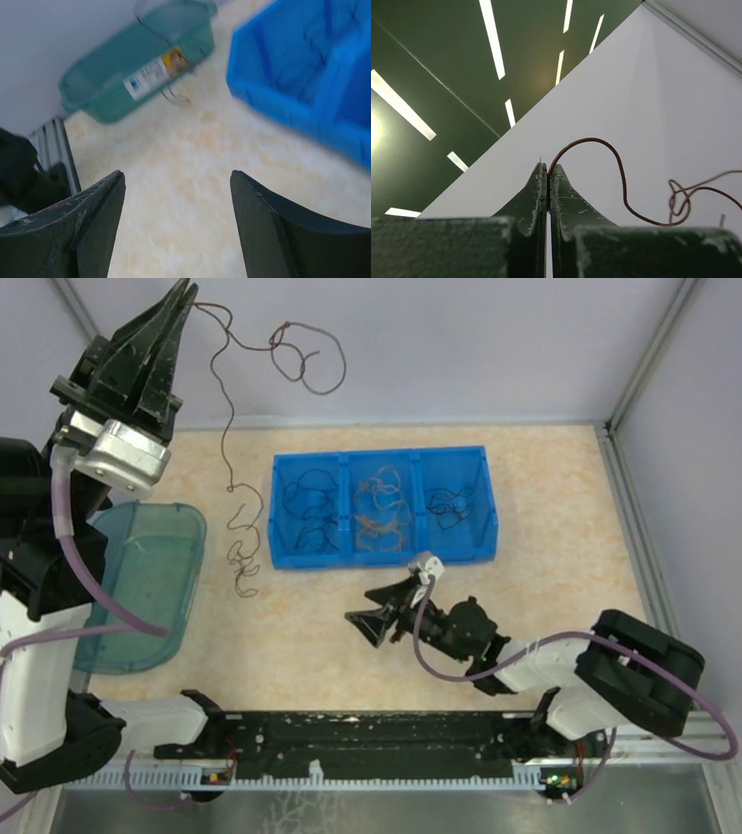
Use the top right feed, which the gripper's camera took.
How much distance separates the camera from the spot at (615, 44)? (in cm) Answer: The distance from the camera to the spot at (615, 44) is 87.9 centimetres.
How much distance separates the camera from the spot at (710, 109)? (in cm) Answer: The distance from the camera to the spot at (710, 109) is 82.8 centimetres.
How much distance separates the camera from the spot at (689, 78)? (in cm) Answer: The distance from the camera to the spot at (689, 78) is 85.7 centimetres.
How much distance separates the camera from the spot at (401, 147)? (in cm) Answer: The distance from the camera to the spot at (401, 147) is 88.2 centimetres.
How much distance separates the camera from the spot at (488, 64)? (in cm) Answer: The distance from the camera to the spot at (488, 64) is 101.0 centimetres.
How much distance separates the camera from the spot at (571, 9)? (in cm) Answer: The distance from the camera to the spot at (571, 9) is 117.3 centimetres.
